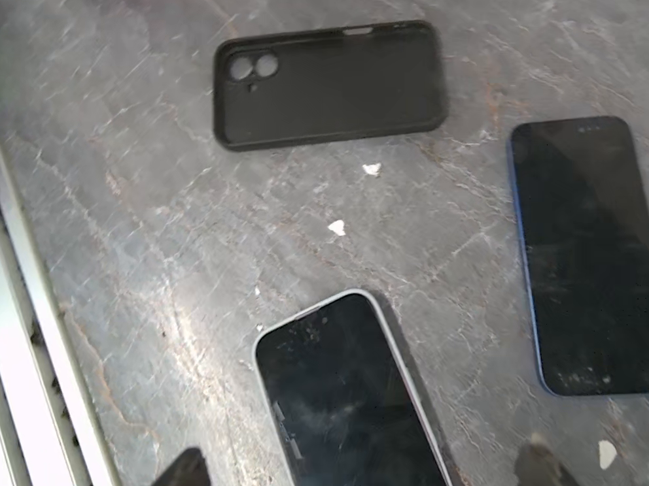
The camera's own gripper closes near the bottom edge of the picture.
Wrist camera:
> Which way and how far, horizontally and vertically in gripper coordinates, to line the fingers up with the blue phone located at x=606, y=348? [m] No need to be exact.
right 0.13 metres and down 0.07 metres
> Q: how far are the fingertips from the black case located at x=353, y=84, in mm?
240 millimetres
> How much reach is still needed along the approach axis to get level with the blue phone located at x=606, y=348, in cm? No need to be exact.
12 centimetres
